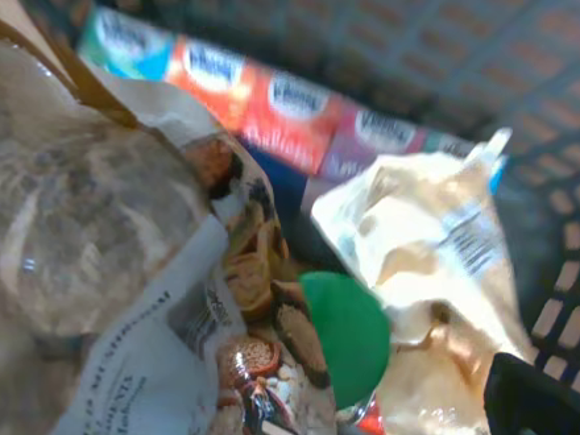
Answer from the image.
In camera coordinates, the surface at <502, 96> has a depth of twenty-four centimetres.
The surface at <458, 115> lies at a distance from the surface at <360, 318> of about fifteen centimetres.
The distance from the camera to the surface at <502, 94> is twenty-three centimetres.
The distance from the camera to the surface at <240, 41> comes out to thirty centimetres.
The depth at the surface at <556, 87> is twenty-one centimetres.
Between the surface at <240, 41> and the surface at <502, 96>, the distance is seventeen centimetres.
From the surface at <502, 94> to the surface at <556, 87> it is three centimetres.
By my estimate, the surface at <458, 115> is twenty-seven centimetres from the camera.
